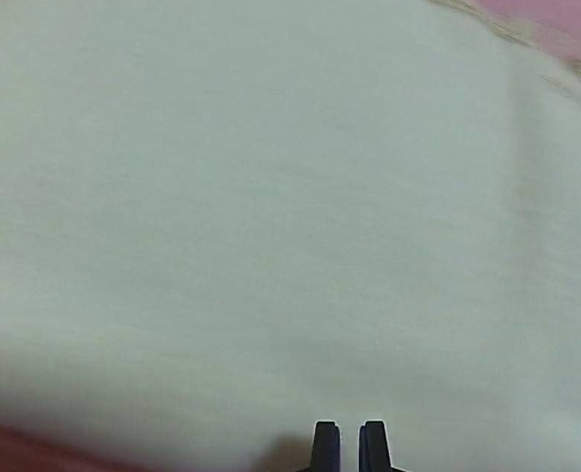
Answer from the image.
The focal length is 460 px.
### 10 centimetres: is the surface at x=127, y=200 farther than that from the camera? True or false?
true

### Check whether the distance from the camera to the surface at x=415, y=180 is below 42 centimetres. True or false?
true

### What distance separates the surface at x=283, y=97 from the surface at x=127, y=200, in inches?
roughly 3.3 inches

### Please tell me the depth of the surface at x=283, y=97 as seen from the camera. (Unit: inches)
roughly 7.9 inches

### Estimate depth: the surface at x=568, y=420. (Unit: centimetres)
roughly 20.2 centimetres

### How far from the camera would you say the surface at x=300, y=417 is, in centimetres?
roughly 15.7 centimetres

